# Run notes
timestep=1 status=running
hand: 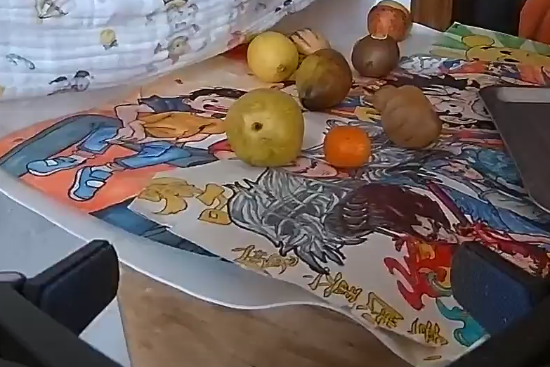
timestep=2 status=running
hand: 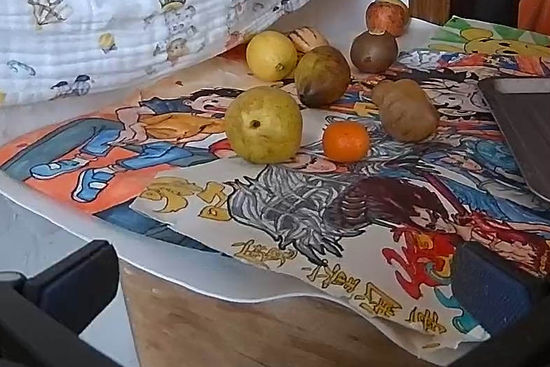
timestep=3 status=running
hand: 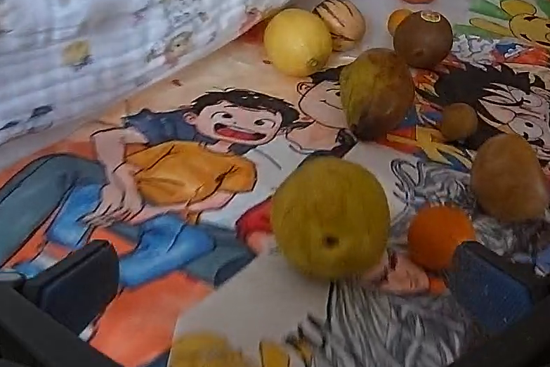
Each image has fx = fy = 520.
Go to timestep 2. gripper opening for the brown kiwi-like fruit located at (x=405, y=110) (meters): 0.041
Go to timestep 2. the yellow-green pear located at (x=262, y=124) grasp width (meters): 0.051
